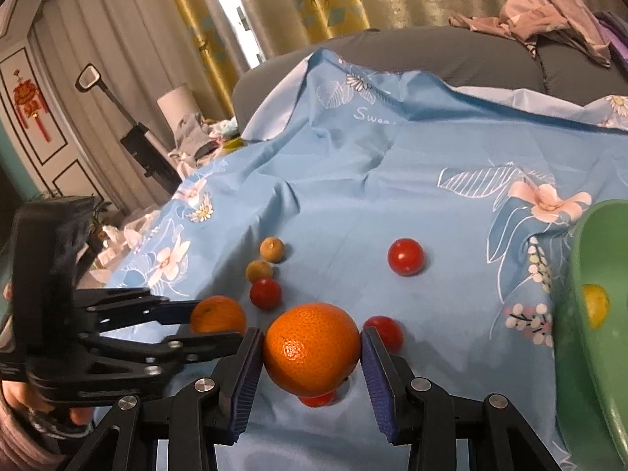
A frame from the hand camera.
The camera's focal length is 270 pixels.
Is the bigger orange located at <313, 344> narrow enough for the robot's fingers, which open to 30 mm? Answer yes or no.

No.

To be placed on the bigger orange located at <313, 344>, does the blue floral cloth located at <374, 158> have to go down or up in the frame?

Down.

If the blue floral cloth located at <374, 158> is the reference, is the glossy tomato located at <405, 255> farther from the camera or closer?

Closer.

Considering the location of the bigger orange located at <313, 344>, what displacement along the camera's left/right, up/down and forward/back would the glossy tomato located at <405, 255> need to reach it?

Left 74 mm / down 38 mm / back 105 mm.

